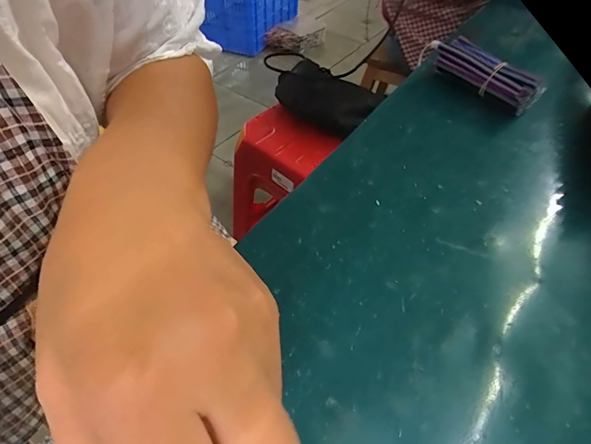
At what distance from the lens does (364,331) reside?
8.22 inches

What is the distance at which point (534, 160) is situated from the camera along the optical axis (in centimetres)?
31.0

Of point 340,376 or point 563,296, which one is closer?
point 340,376

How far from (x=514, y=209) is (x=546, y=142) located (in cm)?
10.1

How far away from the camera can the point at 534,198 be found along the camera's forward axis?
27.7 centimetres

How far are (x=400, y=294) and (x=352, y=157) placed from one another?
12.8cm

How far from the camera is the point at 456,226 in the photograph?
262mm

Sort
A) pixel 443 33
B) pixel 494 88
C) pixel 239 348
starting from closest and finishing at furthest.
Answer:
pixel 239 348
pixel 494 88
pixel 443 33

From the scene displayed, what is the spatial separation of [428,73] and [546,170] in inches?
6.77

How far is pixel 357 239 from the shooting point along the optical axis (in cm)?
25.0

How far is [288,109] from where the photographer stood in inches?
28.43

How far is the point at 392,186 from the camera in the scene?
0.283 m

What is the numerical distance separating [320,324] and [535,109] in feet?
1.014

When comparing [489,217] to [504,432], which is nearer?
[504,432]

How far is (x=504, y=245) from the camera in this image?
250 mm

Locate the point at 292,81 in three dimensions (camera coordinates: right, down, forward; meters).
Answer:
(-0.005, -0.287, 0.722)

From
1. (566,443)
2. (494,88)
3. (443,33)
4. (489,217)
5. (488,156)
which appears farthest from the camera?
(443,33)

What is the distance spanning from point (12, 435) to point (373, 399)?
0.679 ft

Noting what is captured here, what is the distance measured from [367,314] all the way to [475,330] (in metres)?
0.064

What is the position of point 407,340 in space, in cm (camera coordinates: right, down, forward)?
(6.5, 6.9, 20.6)

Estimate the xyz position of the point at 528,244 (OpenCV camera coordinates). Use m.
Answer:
(0.164, 0.016, 0.249)

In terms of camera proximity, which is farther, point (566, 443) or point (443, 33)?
point (443, 33)

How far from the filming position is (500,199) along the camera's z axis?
0.283 meters
